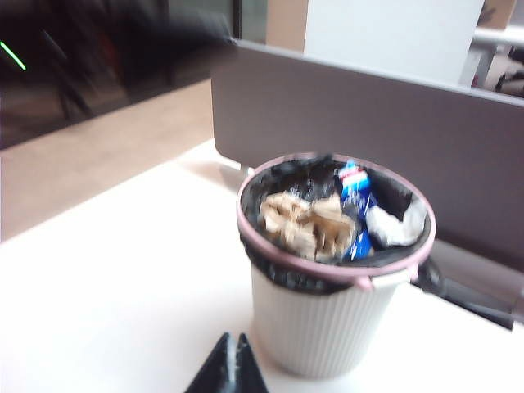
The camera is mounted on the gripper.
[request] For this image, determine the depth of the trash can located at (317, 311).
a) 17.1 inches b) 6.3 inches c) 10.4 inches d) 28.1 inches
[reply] a) 17.1 inches
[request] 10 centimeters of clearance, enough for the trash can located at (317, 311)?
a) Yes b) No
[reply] b) No
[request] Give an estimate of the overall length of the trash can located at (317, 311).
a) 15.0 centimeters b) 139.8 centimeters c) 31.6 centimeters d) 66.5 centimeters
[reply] c) 31.6 centimeters
